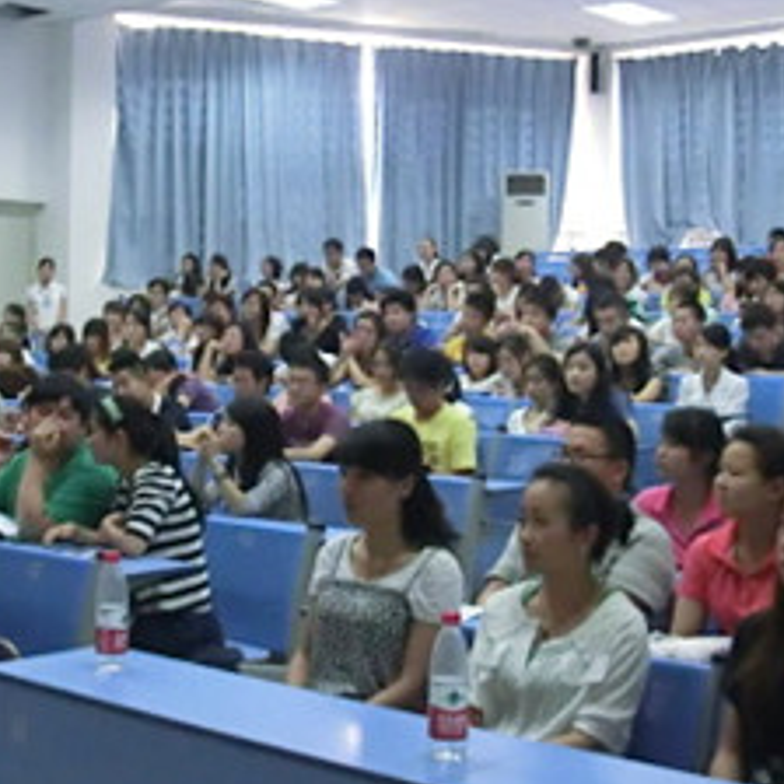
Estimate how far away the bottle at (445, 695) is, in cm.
222.0
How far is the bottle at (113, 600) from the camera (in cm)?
281.0
